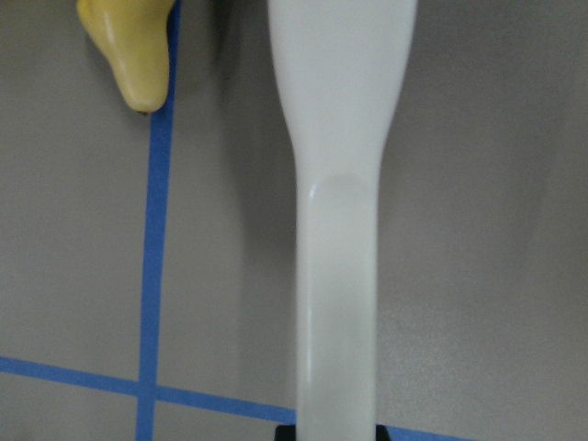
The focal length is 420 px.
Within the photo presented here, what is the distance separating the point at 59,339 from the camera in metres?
0.227

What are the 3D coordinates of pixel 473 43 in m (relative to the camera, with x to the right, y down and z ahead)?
(0.071, -0.070, 0.169)

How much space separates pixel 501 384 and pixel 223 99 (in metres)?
0.192

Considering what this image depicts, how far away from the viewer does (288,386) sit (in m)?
0.223

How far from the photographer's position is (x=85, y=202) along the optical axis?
20.3cm

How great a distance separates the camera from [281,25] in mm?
104

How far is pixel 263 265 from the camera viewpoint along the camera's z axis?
8.05 inches

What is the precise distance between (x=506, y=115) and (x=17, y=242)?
23.6cm

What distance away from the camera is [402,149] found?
7.21 inches

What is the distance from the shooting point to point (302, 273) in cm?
11.4

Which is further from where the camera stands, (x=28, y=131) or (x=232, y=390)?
(x=232, y=390)

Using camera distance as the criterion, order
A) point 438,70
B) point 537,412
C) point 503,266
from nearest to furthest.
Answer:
point 438,70 → point 503,266 → point 537,412

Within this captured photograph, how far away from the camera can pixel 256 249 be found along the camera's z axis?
7.97 inches

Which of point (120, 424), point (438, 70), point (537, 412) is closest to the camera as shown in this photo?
point (438, 70)

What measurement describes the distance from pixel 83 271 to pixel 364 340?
16.0 cm

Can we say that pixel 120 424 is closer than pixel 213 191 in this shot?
No

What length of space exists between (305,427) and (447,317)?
11.2 centimetres

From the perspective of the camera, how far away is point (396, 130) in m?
0.181

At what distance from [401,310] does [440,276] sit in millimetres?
25

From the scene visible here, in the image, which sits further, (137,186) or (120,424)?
(120,424)

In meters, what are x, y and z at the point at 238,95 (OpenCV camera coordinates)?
(-0.024, -0.053, 0.183)

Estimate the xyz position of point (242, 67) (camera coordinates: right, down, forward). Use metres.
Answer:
(-0.022, -0.064, 0.180)

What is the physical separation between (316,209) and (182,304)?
0.129 m
